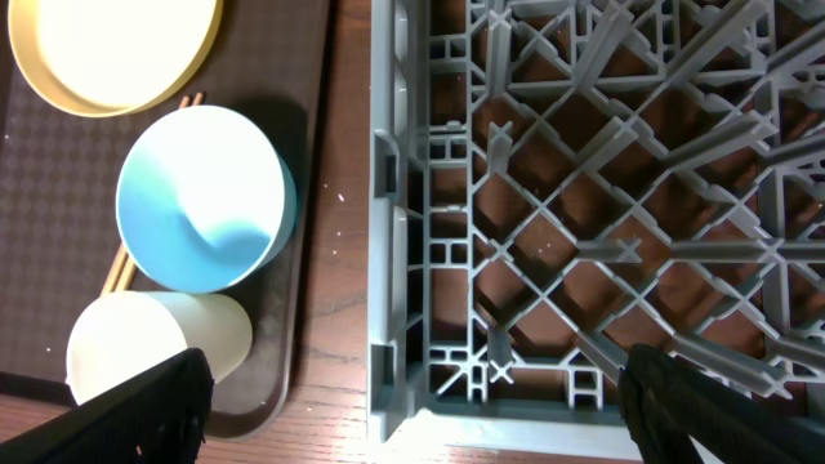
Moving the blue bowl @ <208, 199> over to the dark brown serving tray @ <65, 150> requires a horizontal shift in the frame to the left.
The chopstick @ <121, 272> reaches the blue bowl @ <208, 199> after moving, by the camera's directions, 74 mm right, 56 mm up and 13 mm back.
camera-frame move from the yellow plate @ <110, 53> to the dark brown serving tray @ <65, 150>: 40 mm left, 77 mm down and 5 mm forward
